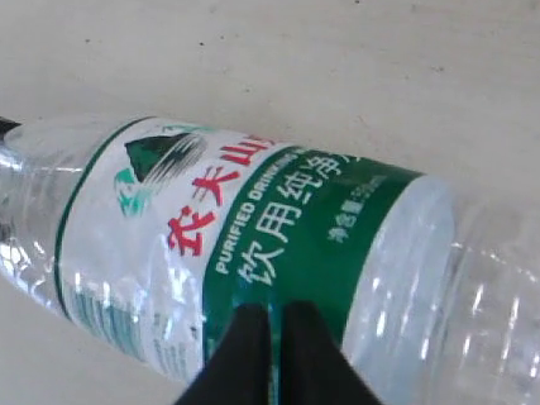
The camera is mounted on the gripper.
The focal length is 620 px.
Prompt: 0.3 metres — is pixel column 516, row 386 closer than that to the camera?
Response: yep

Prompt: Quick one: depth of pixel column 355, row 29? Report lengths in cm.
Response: Estimated at 22.1 centimetres.

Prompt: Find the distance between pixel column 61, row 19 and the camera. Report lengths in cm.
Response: The depth is 30.4 centimetres.

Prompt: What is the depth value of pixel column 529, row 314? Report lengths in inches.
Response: It's roughly 6.8 inches from the lens.

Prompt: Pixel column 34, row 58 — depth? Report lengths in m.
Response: Estimated at 0.306 metres.

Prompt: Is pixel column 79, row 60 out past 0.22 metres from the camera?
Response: yep

